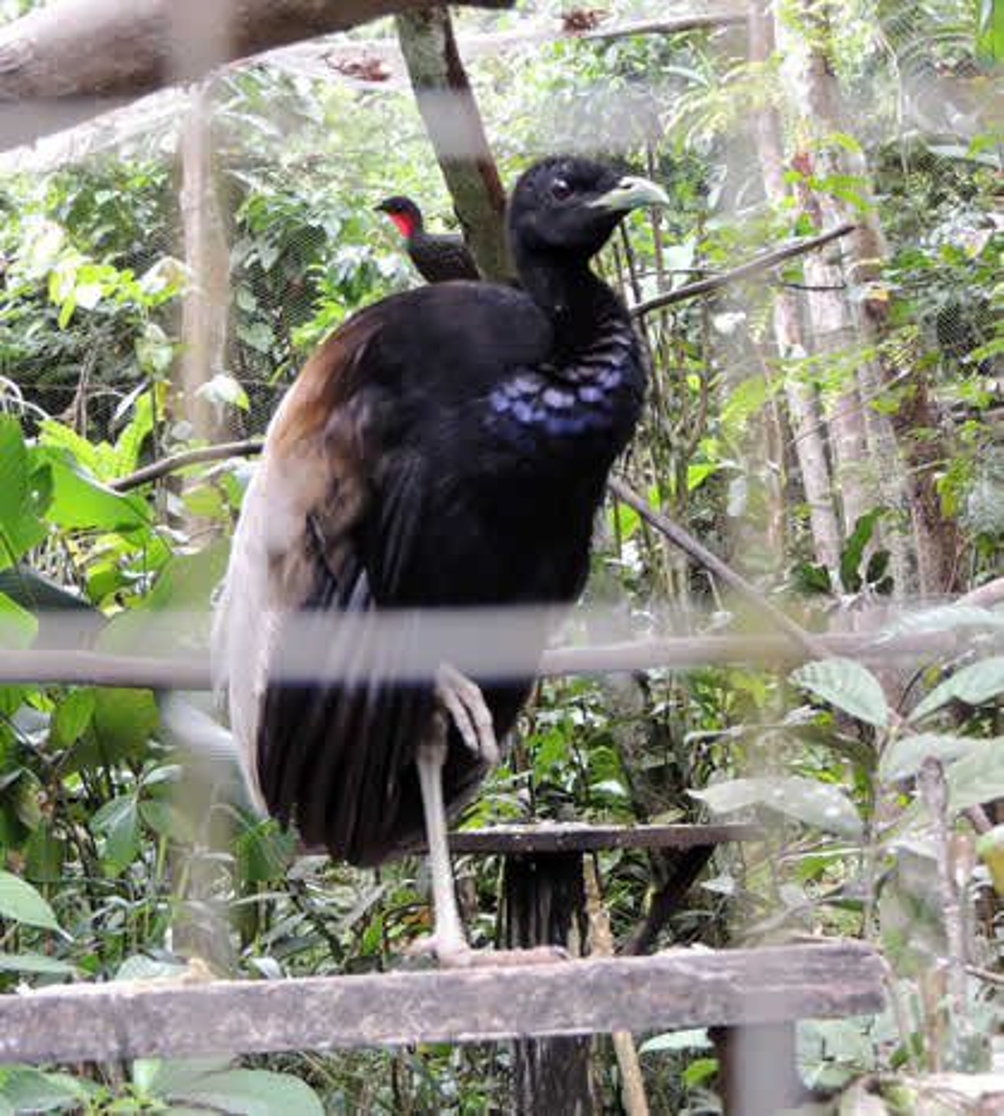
**Question:** I'd like to know which is nearer the camera: the horizontal wooden beam at (594, 837) or the large dark bird at (424, 531).
1) the large dark bird 2) the horizontal wooden beam
**Answer:** 1

**Question:** What would you say the width of the large dark bird at (424, 531) is?
1) 0.10 m 2) 0.22 m
**Answer:** 2

